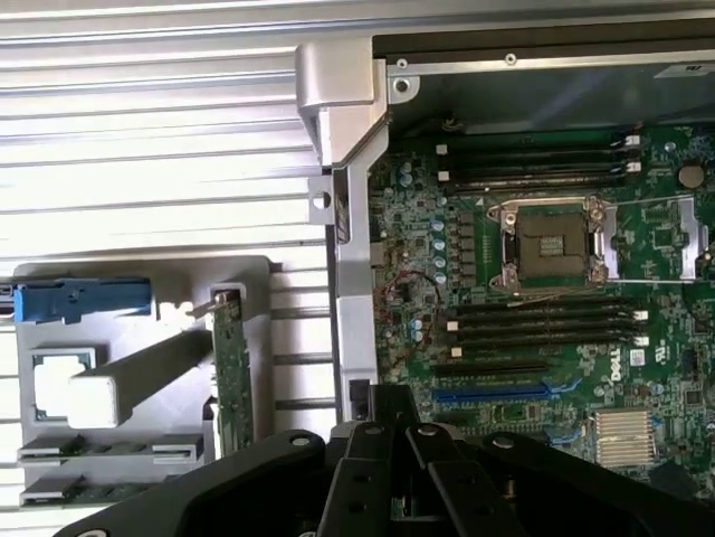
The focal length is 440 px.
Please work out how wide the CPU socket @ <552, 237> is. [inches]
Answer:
The estimated width of the CPU socket @ <552, 237> is 3.1 inches.
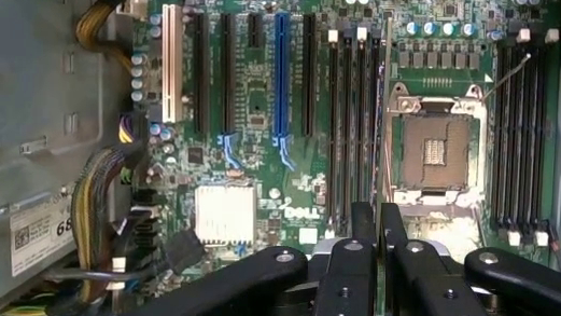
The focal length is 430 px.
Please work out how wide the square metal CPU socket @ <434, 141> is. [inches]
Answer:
The estimated width of the square metal CPU socket @ <434, 141> is 1.9 inches.
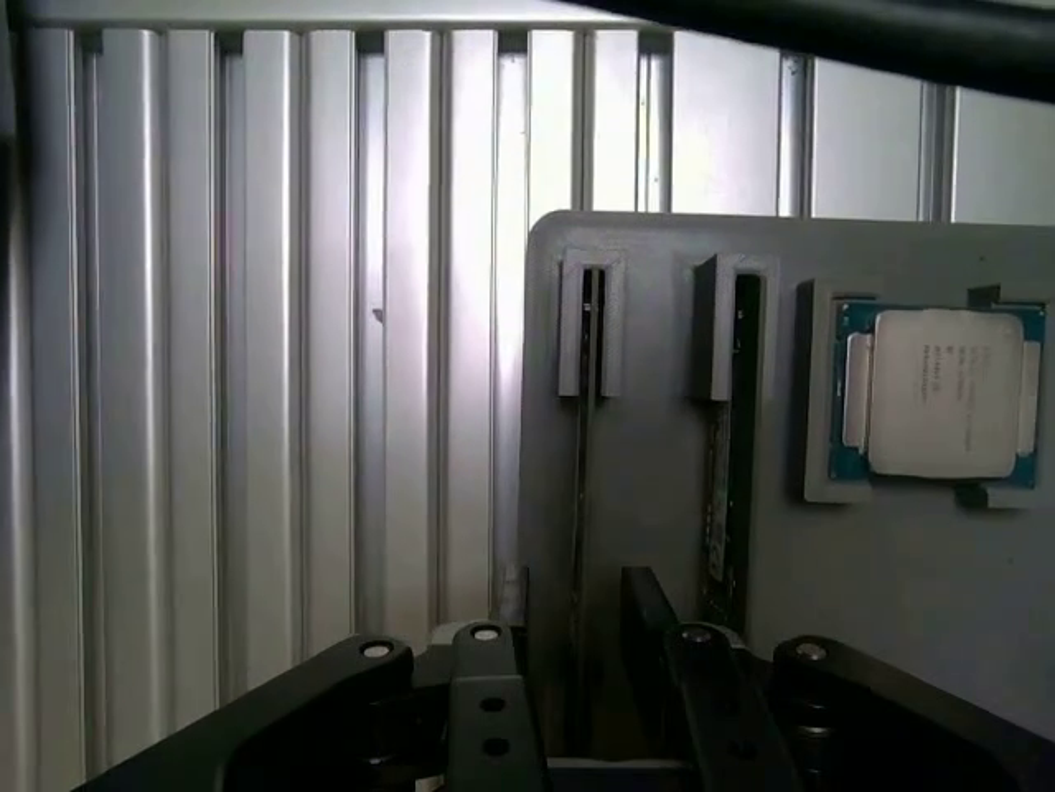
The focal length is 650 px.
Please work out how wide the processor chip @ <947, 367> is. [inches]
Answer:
The estimated width of the processor chip @ <947, 367> is 1.5 inches.
